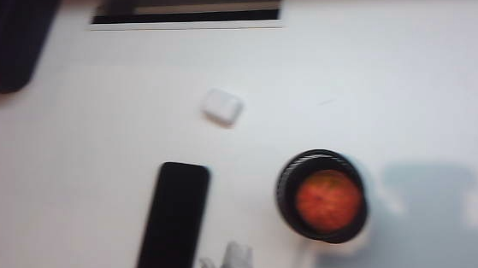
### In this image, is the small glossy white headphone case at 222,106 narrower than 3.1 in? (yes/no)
yes

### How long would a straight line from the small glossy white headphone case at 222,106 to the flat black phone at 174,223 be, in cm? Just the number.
17.5

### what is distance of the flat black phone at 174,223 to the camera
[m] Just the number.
0.529

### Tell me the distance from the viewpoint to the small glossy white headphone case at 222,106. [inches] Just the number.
22.0

